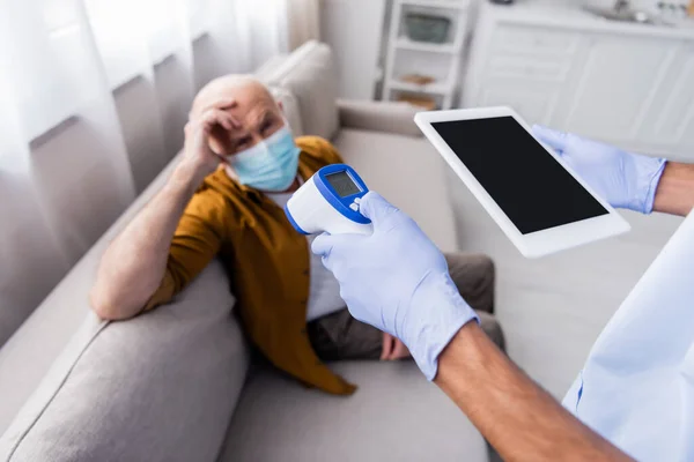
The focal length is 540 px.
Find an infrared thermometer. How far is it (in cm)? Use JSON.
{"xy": [330, 203], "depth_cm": 63.6}
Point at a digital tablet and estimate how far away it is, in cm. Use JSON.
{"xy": [521, 179], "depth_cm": 68.4}
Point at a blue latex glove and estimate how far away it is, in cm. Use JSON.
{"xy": [397, 282], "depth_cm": 61.1}
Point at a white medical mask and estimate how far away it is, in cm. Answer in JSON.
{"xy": [268, 162], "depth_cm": 97.4}
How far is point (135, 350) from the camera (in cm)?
73.4
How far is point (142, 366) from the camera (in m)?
0.727
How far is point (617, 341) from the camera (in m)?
0.643
